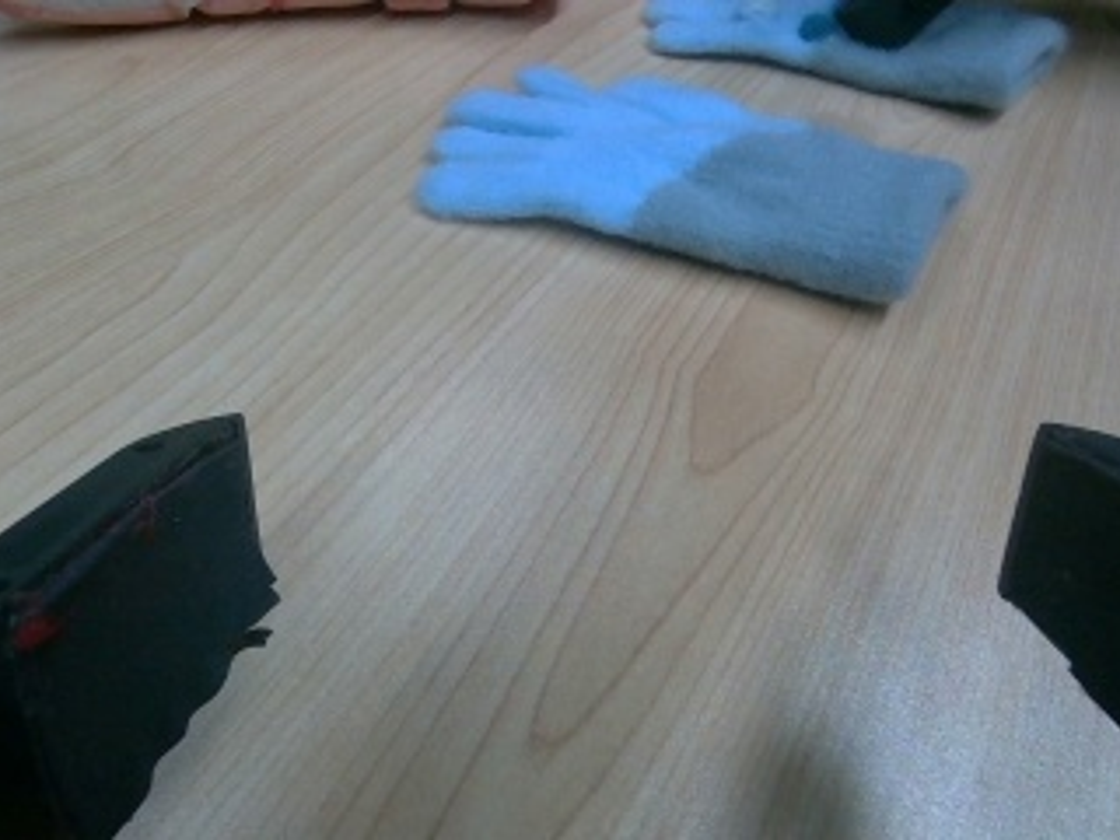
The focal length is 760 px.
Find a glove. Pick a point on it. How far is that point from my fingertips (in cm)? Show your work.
Where the fingertips would meet: pixel (624, 471), depth ~ 11.4 cm
Glove: pixel (645, 162), depth ~ 19.2 cm
Ahead = object depth - fingertip depth = 19.2 - 11.4 = 7.8 cm
Right of the fingertips ~ 1.2 cm
Down from the fingertips ~ -7.3 cm
Total distance = sqrt(ahead**2 + right**2 + down**2) = sqrt(7.8**2 + 1.2**2 + (-7.3)**2) = 10.8 cm
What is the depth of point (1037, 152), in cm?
23.2
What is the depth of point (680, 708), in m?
0.117
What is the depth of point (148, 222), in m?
0.190
